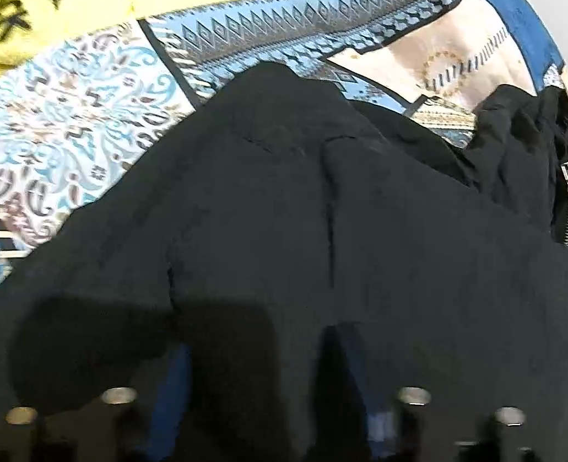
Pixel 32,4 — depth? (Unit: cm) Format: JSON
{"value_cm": 12.8}

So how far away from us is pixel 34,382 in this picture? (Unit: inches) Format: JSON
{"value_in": 3.4}

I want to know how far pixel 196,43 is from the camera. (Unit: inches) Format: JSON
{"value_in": 8.4}

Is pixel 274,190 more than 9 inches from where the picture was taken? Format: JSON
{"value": false}

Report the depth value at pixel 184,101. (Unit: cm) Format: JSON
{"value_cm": 19.9}

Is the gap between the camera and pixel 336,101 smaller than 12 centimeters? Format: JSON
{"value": false}

